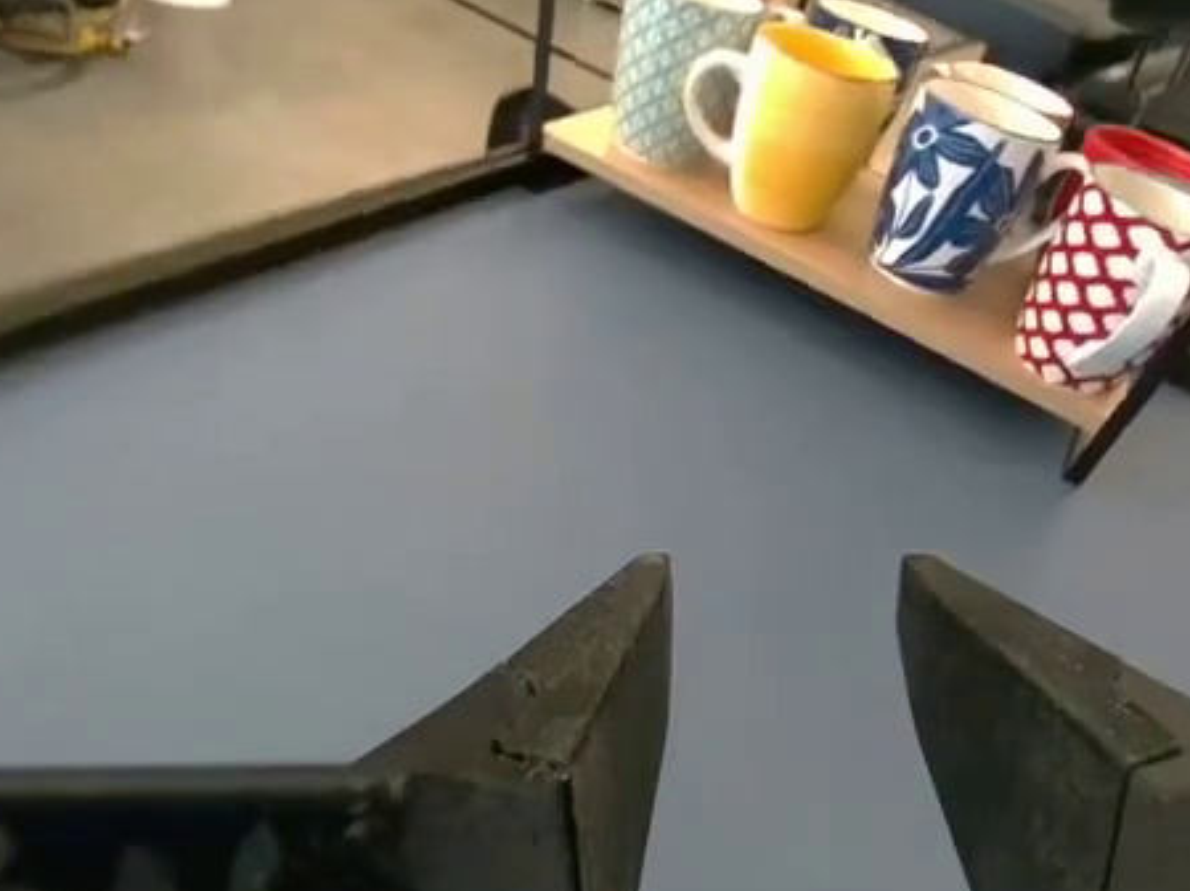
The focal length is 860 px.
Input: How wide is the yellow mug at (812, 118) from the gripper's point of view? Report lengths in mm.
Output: I'd put it at 117 millimeters.
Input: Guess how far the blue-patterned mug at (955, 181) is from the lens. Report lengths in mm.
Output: I'd estimate 470 millimeters.
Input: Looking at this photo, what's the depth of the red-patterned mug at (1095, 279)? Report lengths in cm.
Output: That's 42.8 centimeters.
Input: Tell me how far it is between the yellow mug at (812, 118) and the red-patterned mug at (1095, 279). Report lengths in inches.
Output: About 7.0 inches apart.
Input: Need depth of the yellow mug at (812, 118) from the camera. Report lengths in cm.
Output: Roughly 48.1 centimeters from the viewpoint.
